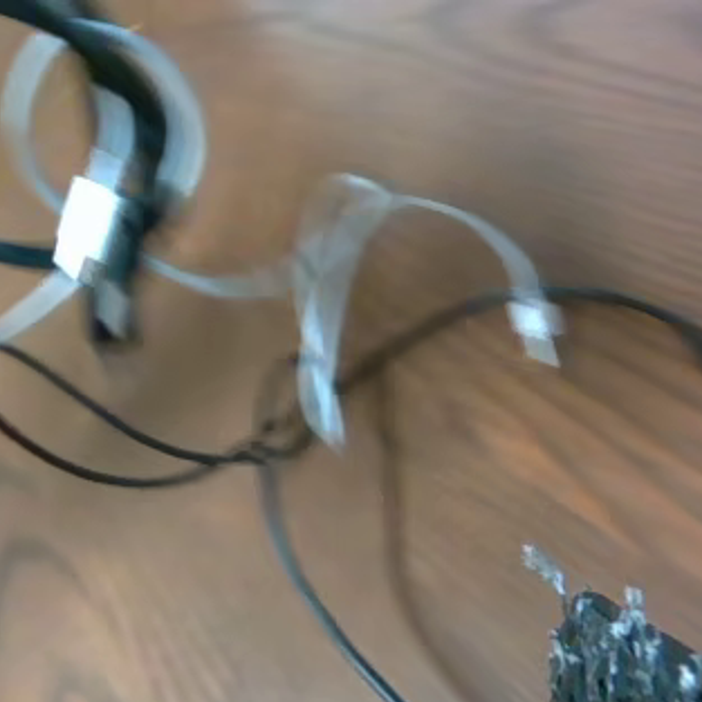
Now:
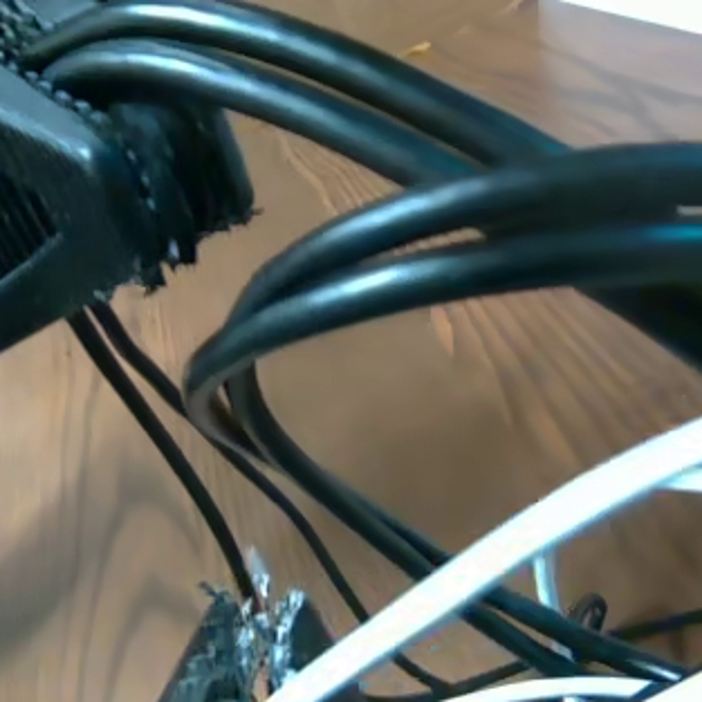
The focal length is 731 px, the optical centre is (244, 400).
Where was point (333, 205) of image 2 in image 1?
hidden
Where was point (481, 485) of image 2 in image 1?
[235, 349]
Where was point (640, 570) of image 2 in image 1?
[350, 355]
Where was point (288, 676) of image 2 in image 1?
moved
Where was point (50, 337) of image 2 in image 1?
out of view
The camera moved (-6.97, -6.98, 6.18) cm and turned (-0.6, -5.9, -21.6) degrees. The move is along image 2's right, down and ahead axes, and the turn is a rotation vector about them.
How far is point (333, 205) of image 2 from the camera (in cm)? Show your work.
Same point in image 1: hidden, so can't triangulate
Depth ≈ 64.3 cm
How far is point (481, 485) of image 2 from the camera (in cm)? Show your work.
Same point in image 1: (235, 349)
Lens distortion: small
Corrected for the turn = (235, 349) rotated by (0.6, 5.9, 21.6) degrees = (330, 356)
Parallax in x = 330 - 481 = -151 px
Pixels from centre = 330 - 244 = 86 px
Depth = (focal length · move right - pixels from centre · move ahead) / parallax = (731 · (-6.97) - 86 · 6.18) / (-151) = (-5095.07 - 531.48) / (-151) = -5626.55 / (-151) = 37.3 cm
